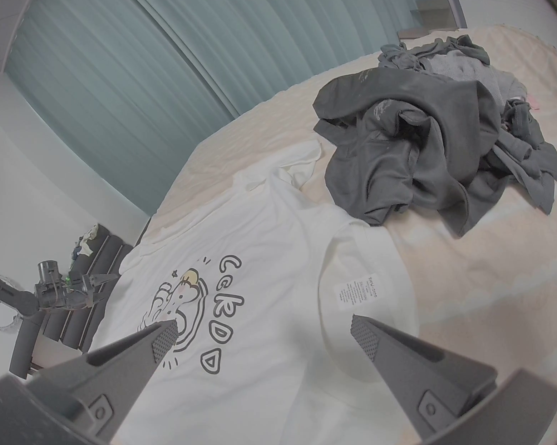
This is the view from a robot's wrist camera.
Query: Camera-to-pixel [260, 128] range? Give it in mm.
Result: Maybe 633 mm.
Query: Which of pixel [399, 299] and pixel [304, 326] is at the greater distance from the camera?
Result: The more distant is pixel [304, 326].
Query: What's the distance to pixel [238, 220] from the camera position? Give it in mm.
Result: Roughly 315 mm.
Query: From this vantage point, how far off is pixel [263, 395]? Give it in mm.
Result: I'd estimate 130 mm.
Query: Could you check if pixel [147, 309] is closer to the camera than 120 mm?
Result: No.
Query: how far away is pixel [389, 104] from the camera in this shot
Give it in mm.
Result: It's 149 mm away.
Query: Please give distance of pixel [263, 395] from pixel [147, 309]. Give it in mm.
Result: The distance is about 296 mm.
